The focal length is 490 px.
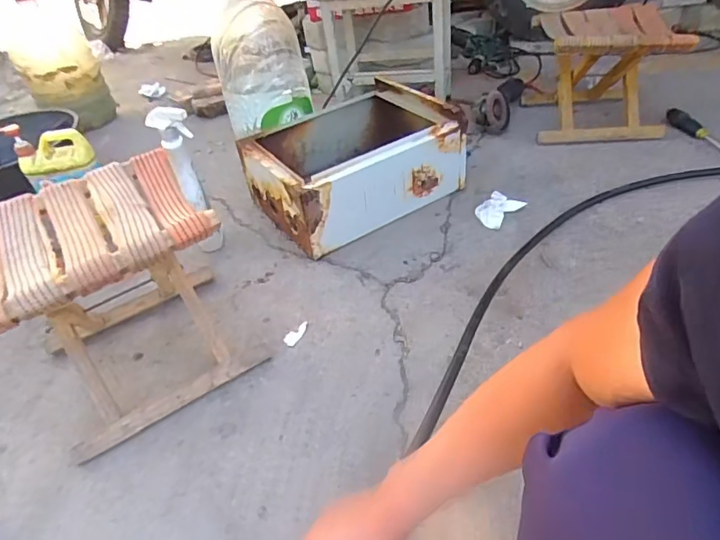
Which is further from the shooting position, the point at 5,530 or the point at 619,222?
the point at 619,222

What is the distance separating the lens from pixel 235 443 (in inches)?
27.54

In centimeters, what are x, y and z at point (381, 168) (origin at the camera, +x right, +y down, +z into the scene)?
(4.3, -19.7, 95.8)

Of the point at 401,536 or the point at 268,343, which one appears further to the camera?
the point at 268,343

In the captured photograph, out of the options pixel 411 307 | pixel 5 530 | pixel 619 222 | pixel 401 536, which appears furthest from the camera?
pixel 619 222

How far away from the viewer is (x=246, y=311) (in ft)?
2.912

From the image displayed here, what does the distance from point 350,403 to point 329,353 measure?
10.2 cm

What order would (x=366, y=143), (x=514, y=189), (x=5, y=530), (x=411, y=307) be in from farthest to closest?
(x=366, y=143)
(x=514, y=189)
(x=411, y=307)
(x=5, y=530)

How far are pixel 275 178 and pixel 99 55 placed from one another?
64.67 inches

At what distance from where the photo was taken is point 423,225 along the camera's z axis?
40.23 inches

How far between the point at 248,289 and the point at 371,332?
0.264 m

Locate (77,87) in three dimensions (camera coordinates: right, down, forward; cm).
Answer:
(-81.9, -53.2, 145.5)

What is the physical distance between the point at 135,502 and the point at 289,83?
92.7 cm

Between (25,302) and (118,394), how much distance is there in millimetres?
264

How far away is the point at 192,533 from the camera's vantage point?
1.999 feet

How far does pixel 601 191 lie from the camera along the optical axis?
1019 millimetres

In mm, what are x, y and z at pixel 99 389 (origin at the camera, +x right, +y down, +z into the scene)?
(-369, 169, 707)

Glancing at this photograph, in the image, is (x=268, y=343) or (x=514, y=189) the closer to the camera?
(x=268, y=343)

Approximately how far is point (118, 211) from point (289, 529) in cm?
46.1

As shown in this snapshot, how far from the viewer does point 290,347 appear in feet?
2.683

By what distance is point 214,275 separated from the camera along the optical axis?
96.6cm

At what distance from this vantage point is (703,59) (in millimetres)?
1485

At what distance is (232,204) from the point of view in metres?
1.156
